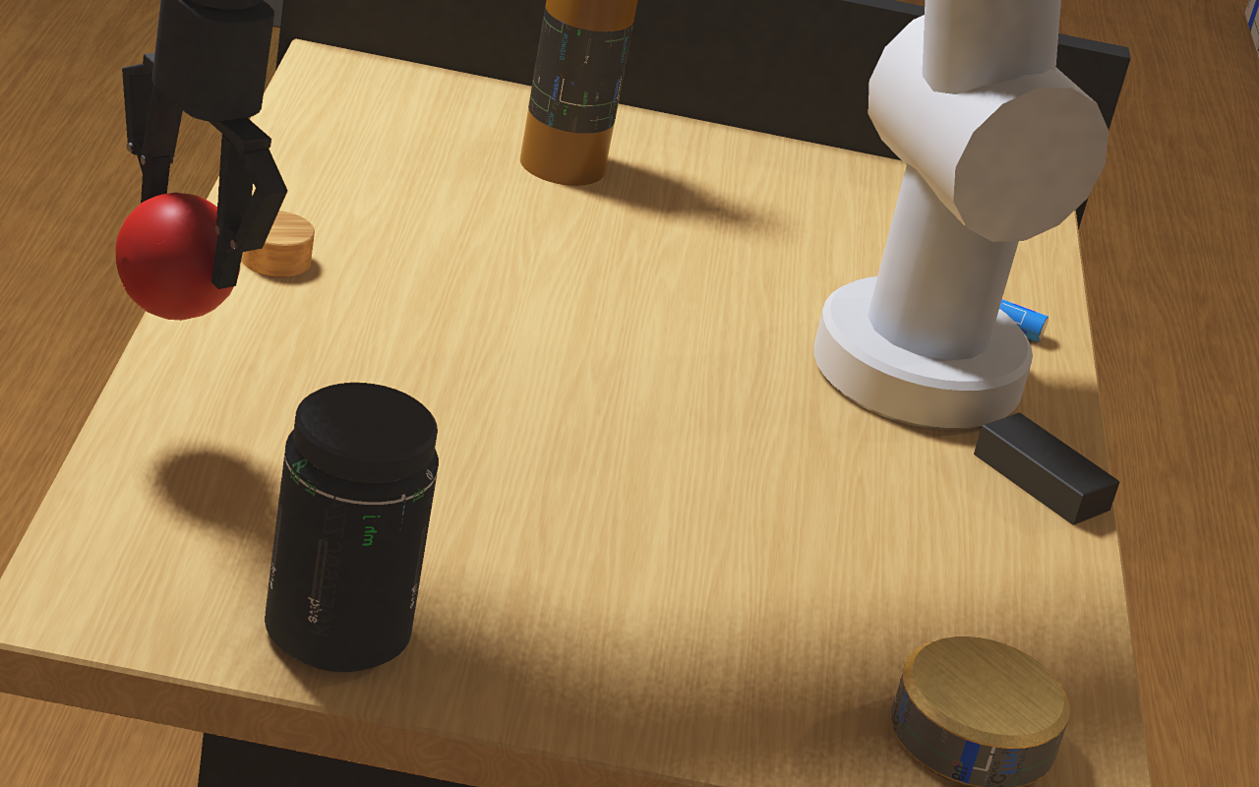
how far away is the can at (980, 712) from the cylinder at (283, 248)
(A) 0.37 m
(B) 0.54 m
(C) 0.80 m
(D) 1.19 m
B
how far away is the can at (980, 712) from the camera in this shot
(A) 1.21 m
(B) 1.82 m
A
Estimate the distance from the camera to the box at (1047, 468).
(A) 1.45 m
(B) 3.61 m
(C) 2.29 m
A
